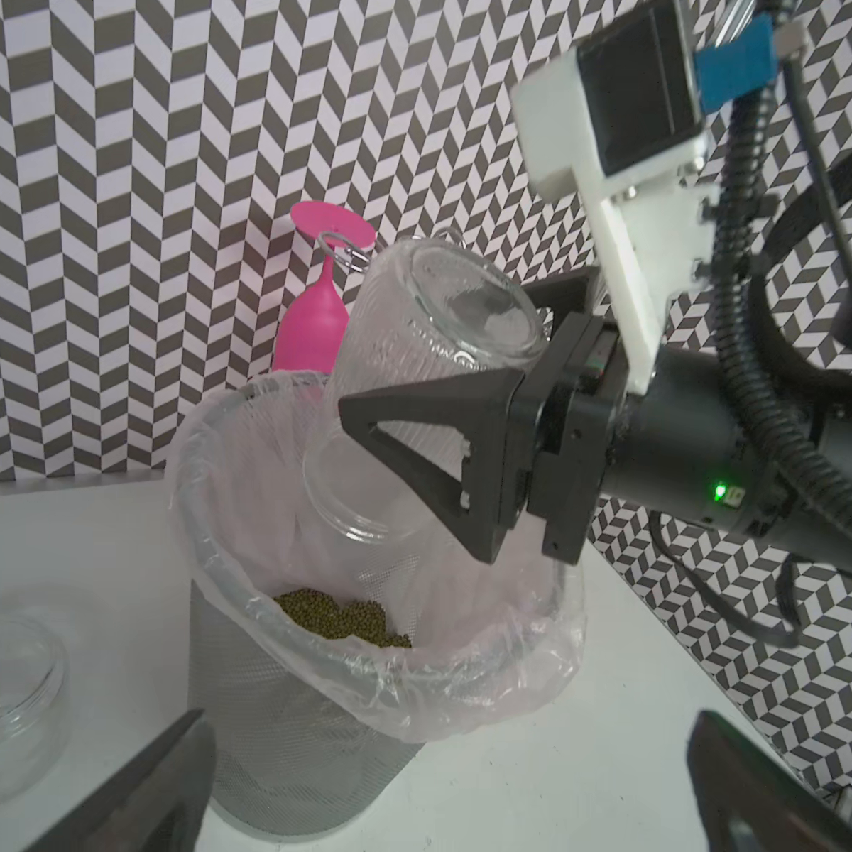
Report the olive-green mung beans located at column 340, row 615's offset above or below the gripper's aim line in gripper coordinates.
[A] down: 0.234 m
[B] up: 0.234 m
[A]
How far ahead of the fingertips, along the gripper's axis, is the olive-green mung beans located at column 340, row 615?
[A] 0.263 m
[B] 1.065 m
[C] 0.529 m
[A]
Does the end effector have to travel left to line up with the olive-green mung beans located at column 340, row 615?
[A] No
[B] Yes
[B]
